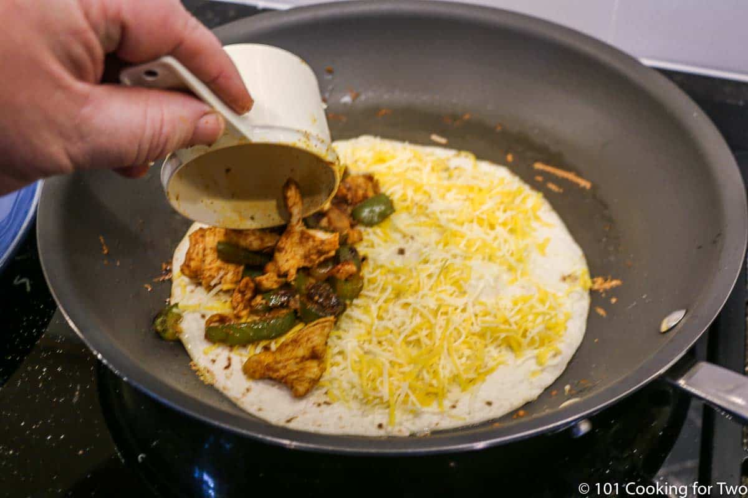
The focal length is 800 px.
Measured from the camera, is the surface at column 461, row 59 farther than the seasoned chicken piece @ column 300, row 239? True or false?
true

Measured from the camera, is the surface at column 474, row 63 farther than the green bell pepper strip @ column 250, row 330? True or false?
true

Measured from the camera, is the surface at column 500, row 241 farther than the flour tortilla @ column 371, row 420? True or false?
true

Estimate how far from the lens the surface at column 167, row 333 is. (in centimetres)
about 38.0 centimetres

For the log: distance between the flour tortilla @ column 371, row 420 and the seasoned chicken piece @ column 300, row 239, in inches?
about 3.7 inches

